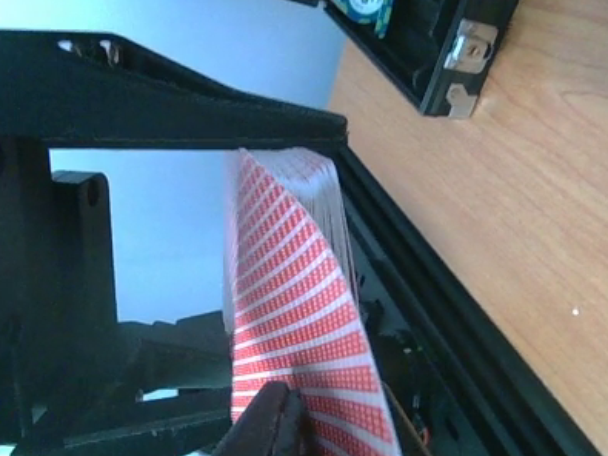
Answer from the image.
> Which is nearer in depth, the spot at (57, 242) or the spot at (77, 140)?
the spot at (77, 140)
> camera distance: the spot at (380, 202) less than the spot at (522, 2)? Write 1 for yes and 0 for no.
0
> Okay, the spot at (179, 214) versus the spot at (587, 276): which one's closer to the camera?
the spot at (587, 276)
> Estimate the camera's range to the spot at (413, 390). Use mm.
372 millimeters
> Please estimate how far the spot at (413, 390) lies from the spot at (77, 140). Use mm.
298 millimeters
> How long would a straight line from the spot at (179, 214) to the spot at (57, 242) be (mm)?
482 millimeters
